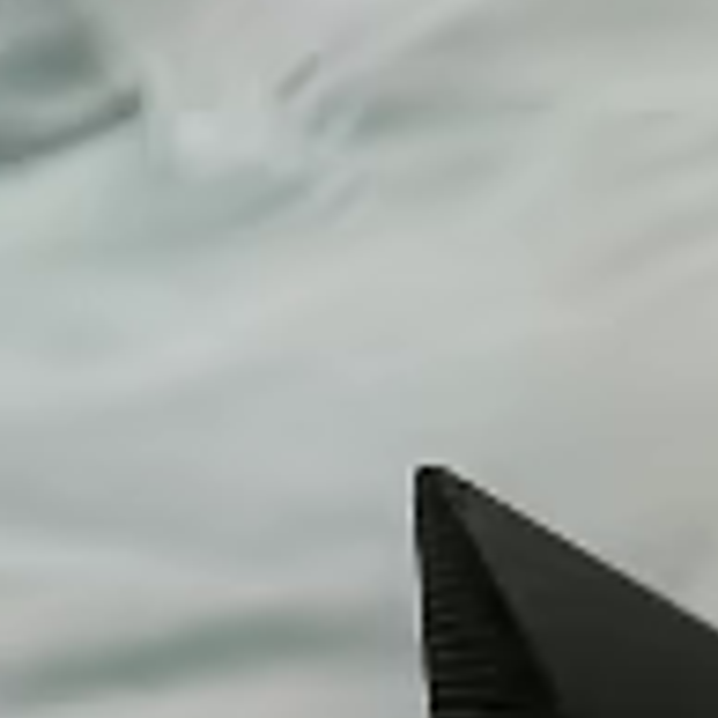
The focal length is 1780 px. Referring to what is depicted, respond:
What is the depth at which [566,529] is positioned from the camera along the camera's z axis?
32.5 cm

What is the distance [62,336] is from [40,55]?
51mm

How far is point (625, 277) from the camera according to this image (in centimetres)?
27.4

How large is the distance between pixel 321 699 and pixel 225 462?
3.32 inches

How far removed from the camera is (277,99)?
8.65 inches

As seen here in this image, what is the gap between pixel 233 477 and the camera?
27.9 cm

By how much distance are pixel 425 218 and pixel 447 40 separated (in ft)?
0.11

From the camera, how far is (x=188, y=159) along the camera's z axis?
0.731ft

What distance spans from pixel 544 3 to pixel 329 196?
0.125 feet

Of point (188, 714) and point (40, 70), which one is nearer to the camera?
point (40, 70)

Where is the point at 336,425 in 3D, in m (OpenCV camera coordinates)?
(-0.004, 0.010, 0.278)

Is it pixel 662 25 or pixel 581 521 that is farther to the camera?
pixel 581 521

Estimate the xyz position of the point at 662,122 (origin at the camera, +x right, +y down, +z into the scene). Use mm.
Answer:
(42, -33, 249)

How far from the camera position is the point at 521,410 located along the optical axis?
0.29 metres

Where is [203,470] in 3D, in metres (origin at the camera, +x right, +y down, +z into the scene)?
(-0.024, 0.017, 0.275)

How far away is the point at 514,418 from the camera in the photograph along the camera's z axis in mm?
293

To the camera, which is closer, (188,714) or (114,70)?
(114,70)

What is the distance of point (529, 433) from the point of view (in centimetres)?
29.8

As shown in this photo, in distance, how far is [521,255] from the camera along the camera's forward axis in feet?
0.86

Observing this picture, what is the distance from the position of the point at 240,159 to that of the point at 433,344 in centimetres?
5.7
